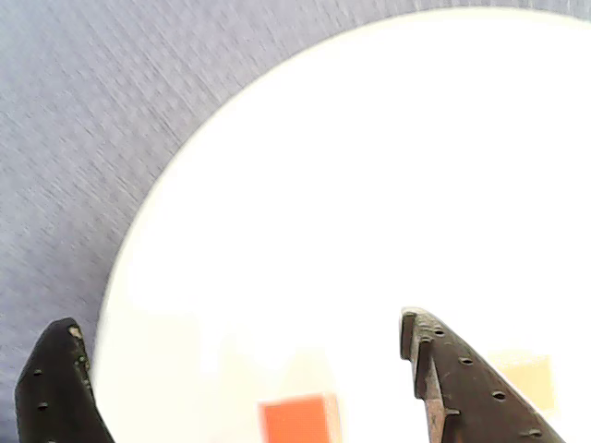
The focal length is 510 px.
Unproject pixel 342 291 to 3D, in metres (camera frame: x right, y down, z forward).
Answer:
(0.003, 0.026, 0.181)

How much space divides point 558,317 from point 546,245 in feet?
0.094

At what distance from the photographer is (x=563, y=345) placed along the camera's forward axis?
0.558 feet

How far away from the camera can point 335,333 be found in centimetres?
17.9

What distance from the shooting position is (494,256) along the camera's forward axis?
0.179 m

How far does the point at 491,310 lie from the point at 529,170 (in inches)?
2.15

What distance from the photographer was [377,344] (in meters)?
0.178

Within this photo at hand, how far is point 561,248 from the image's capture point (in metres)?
0.175

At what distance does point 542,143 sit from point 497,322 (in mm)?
70

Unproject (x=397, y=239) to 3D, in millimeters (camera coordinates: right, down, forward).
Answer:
(23, 8, 183)

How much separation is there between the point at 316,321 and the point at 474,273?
60 millimetres

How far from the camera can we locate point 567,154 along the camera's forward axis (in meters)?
0.174

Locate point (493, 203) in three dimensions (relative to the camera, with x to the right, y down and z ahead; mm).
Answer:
(60, -6, 181)

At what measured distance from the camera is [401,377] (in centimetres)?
17.6

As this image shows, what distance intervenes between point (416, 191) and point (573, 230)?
0.210ft

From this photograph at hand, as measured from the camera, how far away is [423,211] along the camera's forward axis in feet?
0.602

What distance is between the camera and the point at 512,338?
0.573ft

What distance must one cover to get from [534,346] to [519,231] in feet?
0.146
